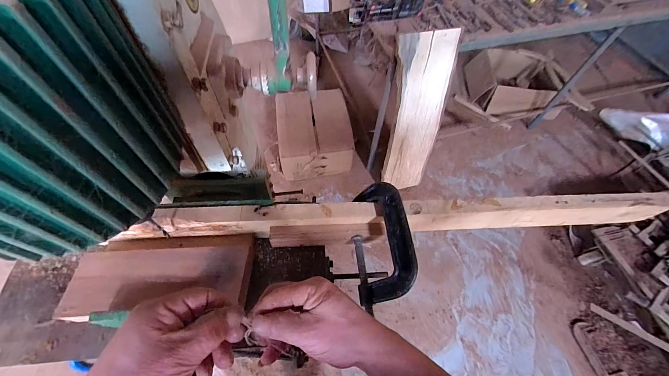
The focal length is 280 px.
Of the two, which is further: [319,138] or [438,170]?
[438,170]

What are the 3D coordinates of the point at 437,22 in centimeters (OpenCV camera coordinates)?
(40.3, -64.8, 111.0)

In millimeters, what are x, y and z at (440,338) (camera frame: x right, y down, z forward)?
(449, 638, 1207)

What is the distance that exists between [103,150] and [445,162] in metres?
1.711

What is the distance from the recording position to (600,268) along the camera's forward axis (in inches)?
51.04

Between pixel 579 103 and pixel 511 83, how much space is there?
1.411 ft

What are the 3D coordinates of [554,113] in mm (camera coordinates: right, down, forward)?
(1401, -477, 1812)

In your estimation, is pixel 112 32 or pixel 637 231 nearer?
pixel 112 32

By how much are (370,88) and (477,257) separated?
4.397 ft

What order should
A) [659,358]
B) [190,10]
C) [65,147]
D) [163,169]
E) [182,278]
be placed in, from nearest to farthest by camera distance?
[65,147] → [163,169] → [190,10] → [182,278] → [659,358]

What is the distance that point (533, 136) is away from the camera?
1.740 meters

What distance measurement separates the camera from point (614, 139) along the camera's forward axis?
165.9 centimetres

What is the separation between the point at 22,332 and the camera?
17.17 inches

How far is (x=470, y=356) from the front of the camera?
1.179 m

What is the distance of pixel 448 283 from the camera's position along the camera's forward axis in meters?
1.330

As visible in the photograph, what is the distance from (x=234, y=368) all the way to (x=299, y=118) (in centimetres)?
119.0

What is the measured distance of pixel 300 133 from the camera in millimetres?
1502

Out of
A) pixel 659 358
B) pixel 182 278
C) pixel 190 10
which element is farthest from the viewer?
pixel 659 358

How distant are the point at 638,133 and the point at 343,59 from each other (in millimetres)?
1860

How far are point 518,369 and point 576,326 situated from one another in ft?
1.058

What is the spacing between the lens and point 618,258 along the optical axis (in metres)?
1.184

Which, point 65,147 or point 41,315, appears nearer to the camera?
point 65,147

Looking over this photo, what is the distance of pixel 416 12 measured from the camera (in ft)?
3.580
